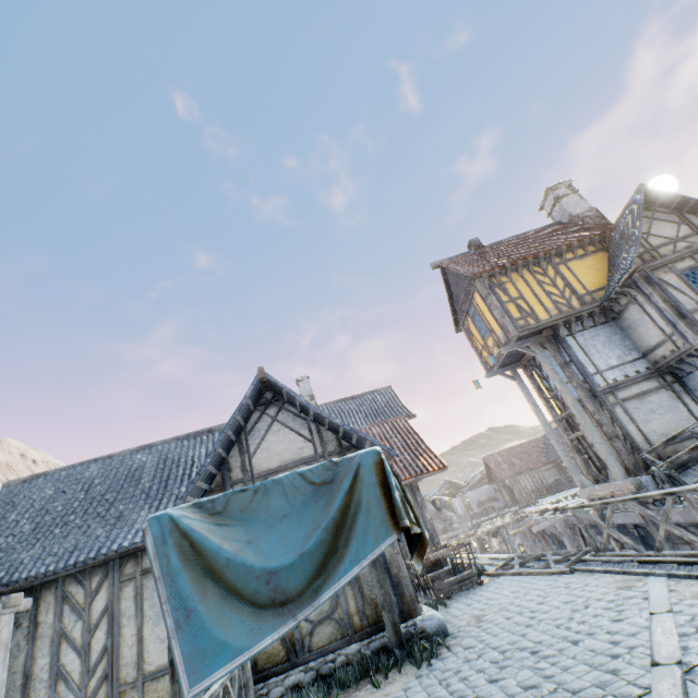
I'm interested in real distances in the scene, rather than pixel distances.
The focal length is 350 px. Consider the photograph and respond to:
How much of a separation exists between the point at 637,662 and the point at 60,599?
9.77 meters

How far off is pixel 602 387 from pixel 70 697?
16.7 m

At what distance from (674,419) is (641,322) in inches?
141

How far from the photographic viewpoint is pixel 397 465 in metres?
13.6

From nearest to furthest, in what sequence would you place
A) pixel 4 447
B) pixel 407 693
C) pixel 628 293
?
pixel 407 693
pixel 628 293
pixel 4 447

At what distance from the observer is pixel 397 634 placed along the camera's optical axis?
6367 mm

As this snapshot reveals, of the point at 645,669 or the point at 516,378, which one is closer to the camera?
the point at 645,669

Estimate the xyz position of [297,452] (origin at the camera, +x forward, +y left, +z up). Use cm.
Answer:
(873, 130, -258)

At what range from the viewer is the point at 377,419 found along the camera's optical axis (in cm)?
2012

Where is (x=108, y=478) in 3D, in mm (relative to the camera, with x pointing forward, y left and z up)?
(9602, 6616, -3556)

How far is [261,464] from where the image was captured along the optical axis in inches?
336

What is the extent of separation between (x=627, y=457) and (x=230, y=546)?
44.6 ft

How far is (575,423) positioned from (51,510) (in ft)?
59.6

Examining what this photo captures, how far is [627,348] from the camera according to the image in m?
13.6

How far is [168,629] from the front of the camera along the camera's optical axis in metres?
3.82

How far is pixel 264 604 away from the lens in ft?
13.2

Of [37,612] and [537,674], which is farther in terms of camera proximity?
[37,612]

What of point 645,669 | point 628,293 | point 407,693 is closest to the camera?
point 645,669

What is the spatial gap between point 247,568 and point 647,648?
4686mm

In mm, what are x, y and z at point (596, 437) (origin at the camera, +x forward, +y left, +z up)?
(12430, -8798, -3166)

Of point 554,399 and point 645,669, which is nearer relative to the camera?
point 645,669

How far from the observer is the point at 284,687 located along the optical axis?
6.12 m

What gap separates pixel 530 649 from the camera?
16.3 ft
